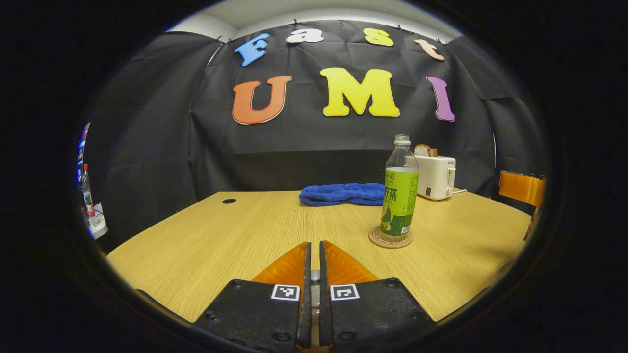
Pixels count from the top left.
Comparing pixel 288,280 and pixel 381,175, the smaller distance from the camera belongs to pixel 288,280.
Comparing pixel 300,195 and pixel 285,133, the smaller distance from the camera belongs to pixel 300,195.
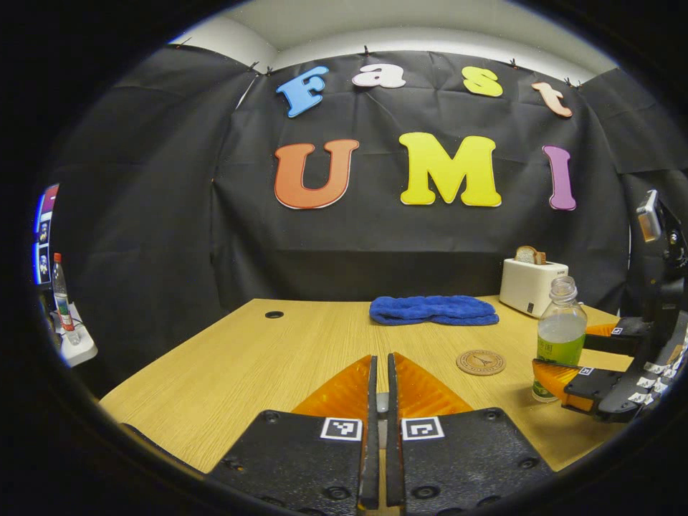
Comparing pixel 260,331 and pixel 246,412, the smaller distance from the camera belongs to pixel 246,412.
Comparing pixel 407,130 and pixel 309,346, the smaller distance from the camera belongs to pixel 309,346.
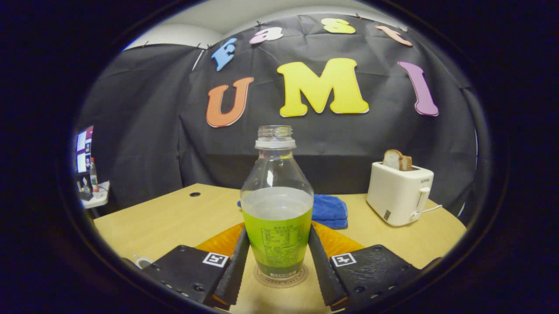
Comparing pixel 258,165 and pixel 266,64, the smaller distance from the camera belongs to pixel 258,165.
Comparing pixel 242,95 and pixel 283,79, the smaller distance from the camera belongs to pixel 283,79.
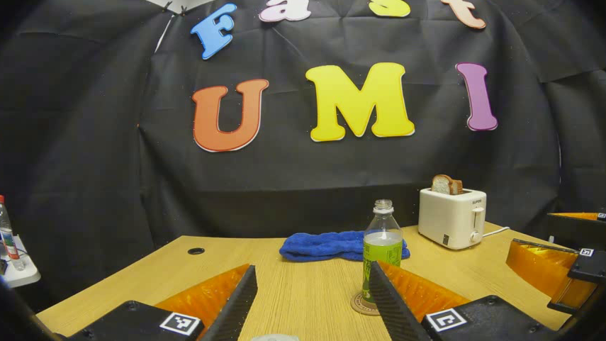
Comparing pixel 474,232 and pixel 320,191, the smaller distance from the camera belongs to pixel 474,232.
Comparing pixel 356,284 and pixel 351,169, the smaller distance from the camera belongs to pixel 356,284.
